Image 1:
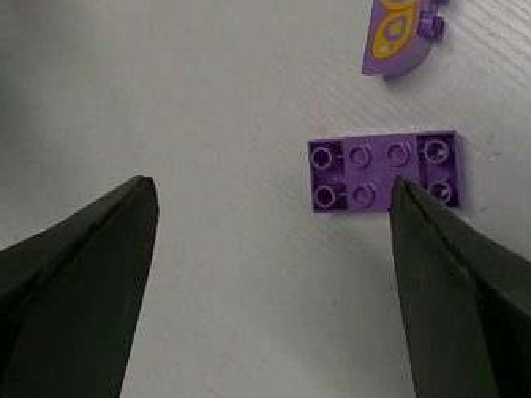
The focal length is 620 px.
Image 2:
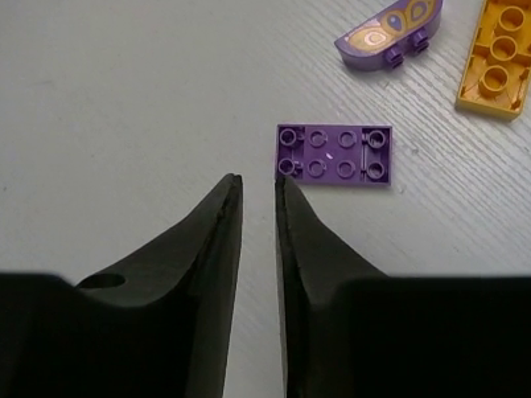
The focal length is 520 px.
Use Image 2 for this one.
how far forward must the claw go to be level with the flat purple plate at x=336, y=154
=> About 3.4 inches along the axis.
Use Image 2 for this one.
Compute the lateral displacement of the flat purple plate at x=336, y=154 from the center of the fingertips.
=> Maybe 1.4 inches right.
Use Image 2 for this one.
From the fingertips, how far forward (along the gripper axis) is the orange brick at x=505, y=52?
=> 4.9 inches in the pointing direction.
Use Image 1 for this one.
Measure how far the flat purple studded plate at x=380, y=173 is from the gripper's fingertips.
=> The fingertips are 4.4 inches from the flat purple studded plate at x=380, y=173.
